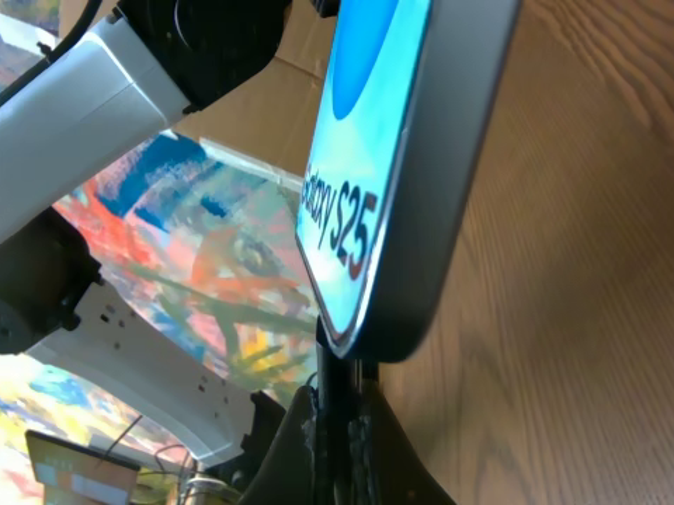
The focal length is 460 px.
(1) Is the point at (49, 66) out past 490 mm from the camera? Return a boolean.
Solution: False
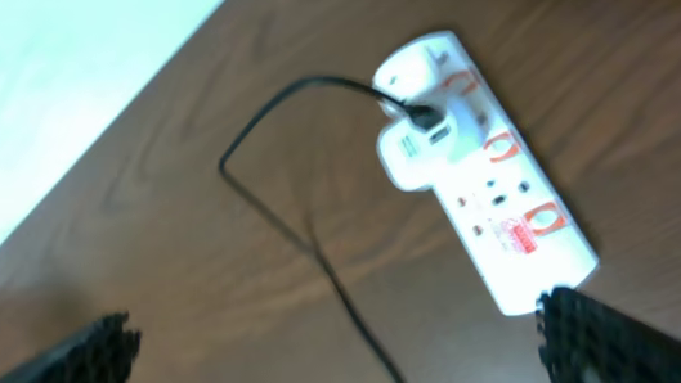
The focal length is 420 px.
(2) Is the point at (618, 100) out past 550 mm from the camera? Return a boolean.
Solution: False
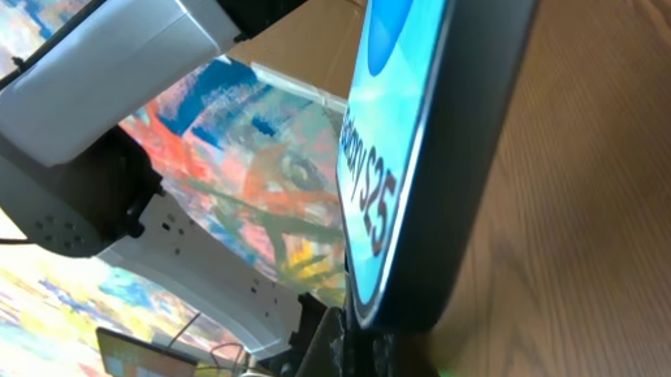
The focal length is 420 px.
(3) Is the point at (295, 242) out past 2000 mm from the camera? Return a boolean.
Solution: False
